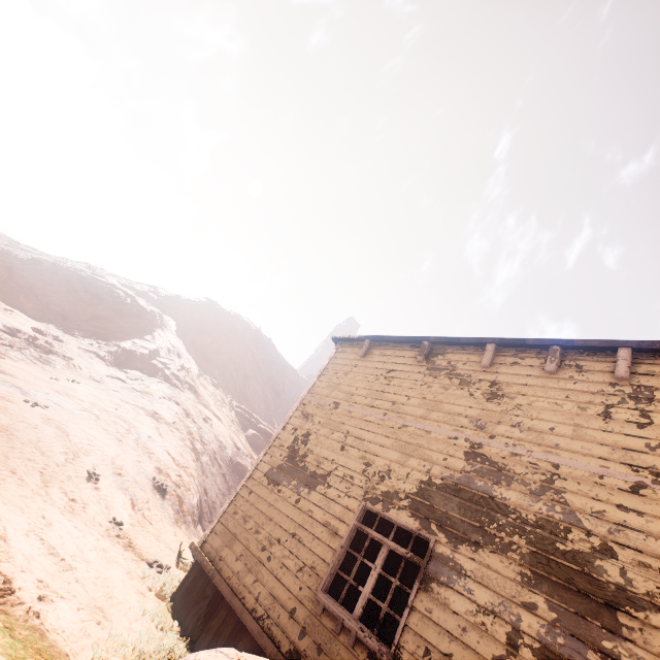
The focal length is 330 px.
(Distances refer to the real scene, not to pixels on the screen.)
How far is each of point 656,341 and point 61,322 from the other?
3340 cm

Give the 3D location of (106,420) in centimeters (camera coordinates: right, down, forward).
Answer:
(-921, 372, 1361)

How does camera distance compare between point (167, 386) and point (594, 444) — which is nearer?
point (594, 444)

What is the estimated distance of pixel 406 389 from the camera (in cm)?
719

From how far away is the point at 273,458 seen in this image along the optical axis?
7863 mm

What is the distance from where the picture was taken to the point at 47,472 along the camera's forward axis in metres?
8.16

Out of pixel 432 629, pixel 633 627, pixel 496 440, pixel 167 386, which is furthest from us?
pixel 167 386

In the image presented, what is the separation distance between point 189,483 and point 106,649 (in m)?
10.3

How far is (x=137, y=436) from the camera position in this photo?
14016mm

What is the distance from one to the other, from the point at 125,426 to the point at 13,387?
13.5ft

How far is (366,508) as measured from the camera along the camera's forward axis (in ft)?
18.8

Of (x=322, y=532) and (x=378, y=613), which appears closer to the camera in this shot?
(x=322, y=532)

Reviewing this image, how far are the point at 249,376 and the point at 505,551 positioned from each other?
4538cm

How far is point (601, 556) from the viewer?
3.75m

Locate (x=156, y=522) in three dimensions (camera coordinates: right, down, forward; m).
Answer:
(-5.56, 6.15, 10.55)

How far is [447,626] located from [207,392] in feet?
94.2

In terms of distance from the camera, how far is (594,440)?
15.1 ft

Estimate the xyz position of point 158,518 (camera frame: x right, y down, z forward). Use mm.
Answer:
(-5614, 6153, 10789)

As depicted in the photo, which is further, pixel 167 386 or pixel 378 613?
pixel 167 386

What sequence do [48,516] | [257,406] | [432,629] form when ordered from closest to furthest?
[432,629], [48,516], [257,406]

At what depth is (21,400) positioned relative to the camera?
10680 millimetres

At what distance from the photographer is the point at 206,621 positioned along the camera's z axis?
19.3 ft

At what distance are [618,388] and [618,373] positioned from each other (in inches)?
8.6
